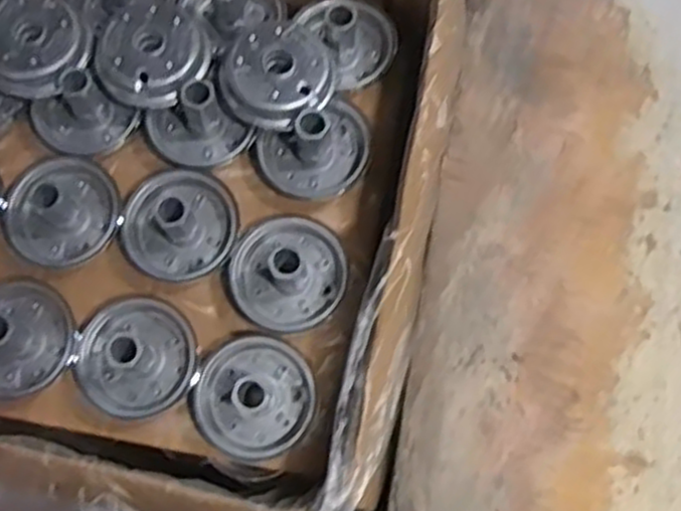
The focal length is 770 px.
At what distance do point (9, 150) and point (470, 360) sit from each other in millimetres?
417

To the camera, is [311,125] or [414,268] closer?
[414,268]

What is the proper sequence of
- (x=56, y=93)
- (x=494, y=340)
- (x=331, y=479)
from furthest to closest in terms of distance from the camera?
1. (x=56, y=93)
2. (x=494, y=340)
3. (x=331, y=479)

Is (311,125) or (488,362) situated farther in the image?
(311,125)

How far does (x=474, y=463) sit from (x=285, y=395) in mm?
153

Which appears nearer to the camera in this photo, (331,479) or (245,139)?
(331,479)

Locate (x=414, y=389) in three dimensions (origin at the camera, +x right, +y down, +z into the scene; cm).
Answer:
(5.3, 9.5, 54.1)

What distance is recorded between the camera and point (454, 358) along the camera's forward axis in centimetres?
55.0

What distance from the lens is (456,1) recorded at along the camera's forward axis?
1.984ft

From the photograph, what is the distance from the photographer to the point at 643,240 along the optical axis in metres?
0.583

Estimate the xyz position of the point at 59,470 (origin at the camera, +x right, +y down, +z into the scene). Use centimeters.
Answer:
(-19.1, 14.7, 51.0)

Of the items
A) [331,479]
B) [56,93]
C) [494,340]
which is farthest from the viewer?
[56,93]

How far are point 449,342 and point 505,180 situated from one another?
138 millimetres

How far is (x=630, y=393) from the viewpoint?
54.0 cm

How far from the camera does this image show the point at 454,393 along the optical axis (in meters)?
0.540

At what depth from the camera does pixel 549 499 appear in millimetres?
516

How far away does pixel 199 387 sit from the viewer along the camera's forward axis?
58.0 centimetres

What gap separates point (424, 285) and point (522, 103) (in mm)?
176

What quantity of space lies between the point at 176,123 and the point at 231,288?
0.157m

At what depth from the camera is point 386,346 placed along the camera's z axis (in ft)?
1.739

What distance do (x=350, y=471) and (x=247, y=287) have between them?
0.569 ft

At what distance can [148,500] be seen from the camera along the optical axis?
1.663 feet

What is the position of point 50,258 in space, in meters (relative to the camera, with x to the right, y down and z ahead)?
(-0.235, 0.002, 0.612)
